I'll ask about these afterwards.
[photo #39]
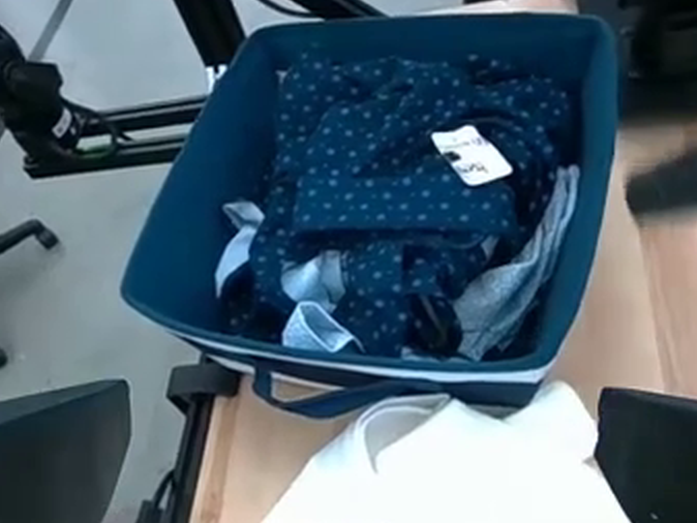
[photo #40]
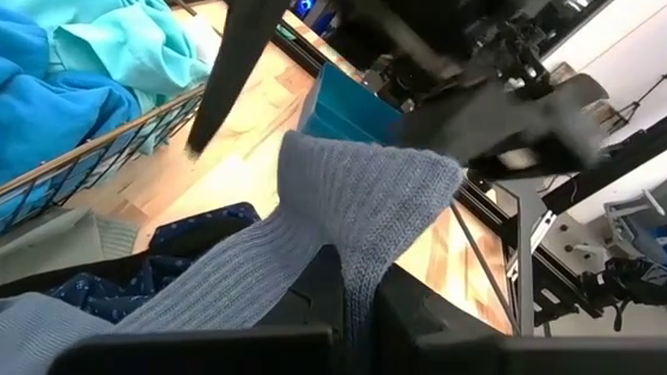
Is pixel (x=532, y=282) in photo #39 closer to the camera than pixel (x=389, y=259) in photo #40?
no
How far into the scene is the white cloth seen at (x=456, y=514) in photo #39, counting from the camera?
400 millimeters
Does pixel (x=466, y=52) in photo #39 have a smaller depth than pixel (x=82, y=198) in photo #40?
no
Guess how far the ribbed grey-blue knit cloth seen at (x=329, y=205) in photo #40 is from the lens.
110 millimeters
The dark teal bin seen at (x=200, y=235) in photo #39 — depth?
493 millimeters
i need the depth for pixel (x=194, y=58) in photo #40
332 millimeters
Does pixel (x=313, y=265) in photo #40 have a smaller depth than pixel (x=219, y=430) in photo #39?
yes
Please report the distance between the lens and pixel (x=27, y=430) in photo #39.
78 millimeters
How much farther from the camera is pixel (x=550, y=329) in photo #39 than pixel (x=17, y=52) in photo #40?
137 millimeters
